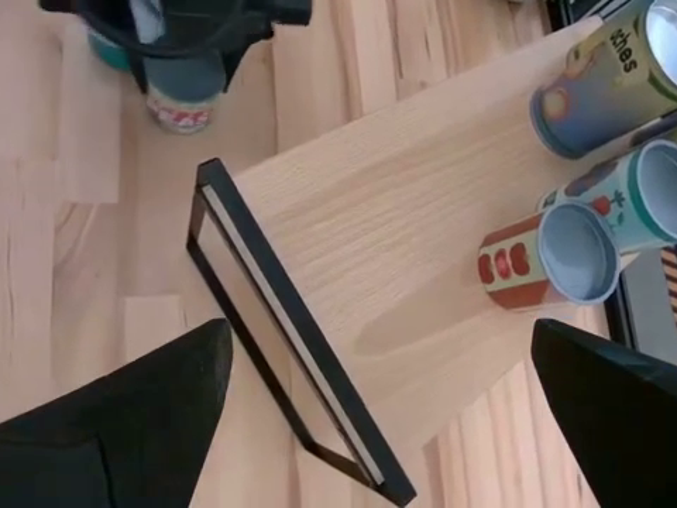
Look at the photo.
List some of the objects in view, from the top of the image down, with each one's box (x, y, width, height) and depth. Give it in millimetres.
1. black metal frame: [186, 159, 230, 348]; 231 mm
2. red tin can: [478, 202, 143, 108]; 276 mm
3. black metal frame: [604, 274, 34, 76]; 532 mm

